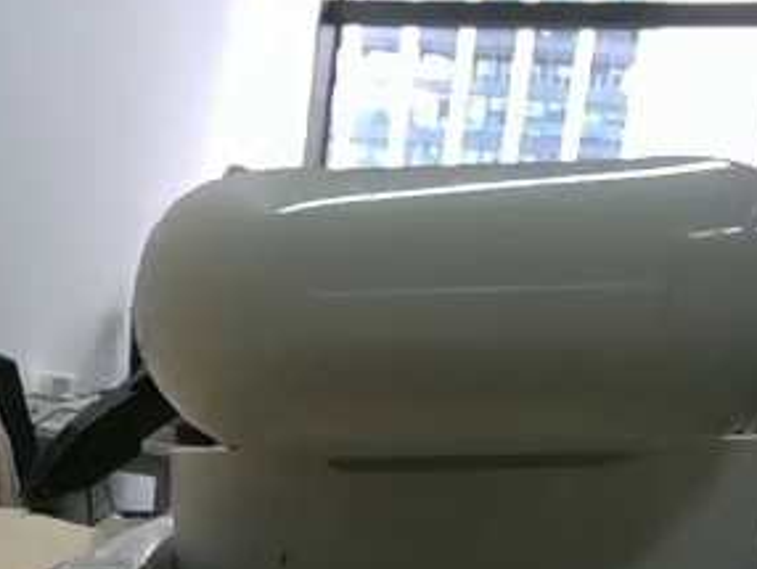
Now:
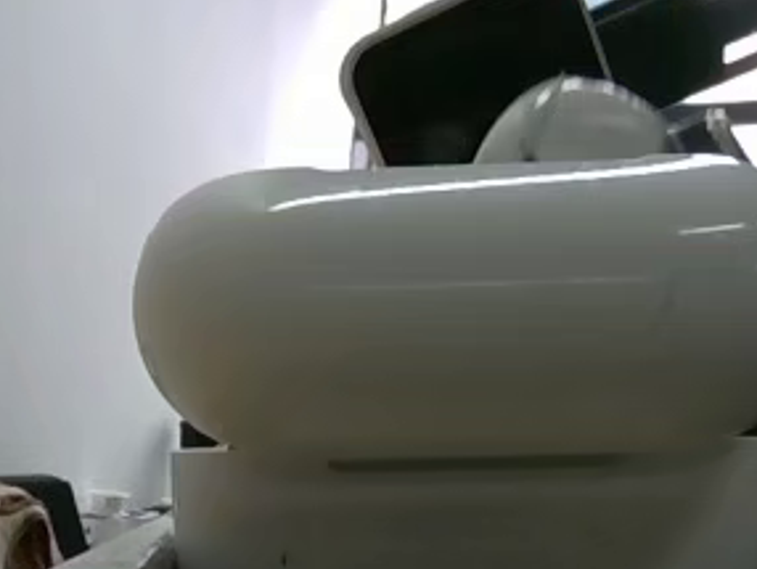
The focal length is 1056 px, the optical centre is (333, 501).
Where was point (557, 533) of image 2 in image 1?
moved
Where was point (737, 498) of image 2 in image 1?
on the gripper
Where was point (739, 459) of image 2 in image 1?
on the gripper
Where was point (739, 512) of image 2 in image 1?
on the gripper
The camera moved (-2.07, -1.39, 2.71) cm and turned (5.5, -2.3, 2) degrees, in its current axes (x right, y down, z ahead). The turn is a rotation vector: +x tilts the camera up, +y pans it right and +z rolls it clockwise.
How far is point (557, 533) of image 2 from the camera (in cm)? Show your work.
Same point in image 1: it moved, so can't triangulate
Estimated depth ~ 8.6 cm
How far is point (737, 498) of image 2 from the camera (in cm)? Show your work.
Same point in image 1: it moves with the camera, so can't triangulate
Estimated depth ~ 8.5 cm
